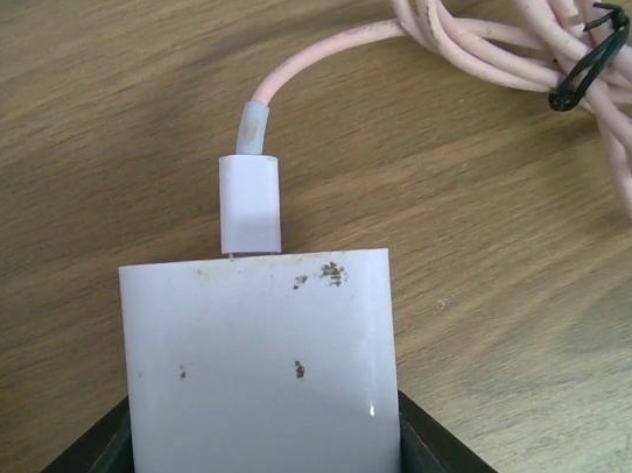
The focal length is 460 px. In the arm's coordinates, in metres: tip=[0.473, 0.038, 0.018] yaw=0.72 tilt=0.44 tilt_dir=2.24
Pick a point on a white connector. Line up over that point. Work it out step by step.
White connector: pixel (250, 202)
Spot straight below the gripper: (267, 419)
Gap right in the image ≈ -0.003 m
Gap up in the image ≈ 0.044 m
Image right, in the arm's axes = (cos(yaw), sin(yaw)) = (cos(0.72), sin(0.72)) = (0.752, 0.659)
Image up, in the arm's axes = (-sin(yaw), cos(yaw)) = (-0.659, 0.752)
Move = gap right × image right + gap up × image up = -0.003 × (0.752, 0.659) + 0.044 × (-0.659, 0.752) = (-0.031, 0.031) m
Goal = tip + move = (0.473, 0.038) + (-0.031, 0.031) = (0.442, 0.069) m
Length of the move = √((-0.031)² + 0.031²) = 0.044 m
Lined up already (within 0.02 m)? 0.044 ≥ 0.02, so no
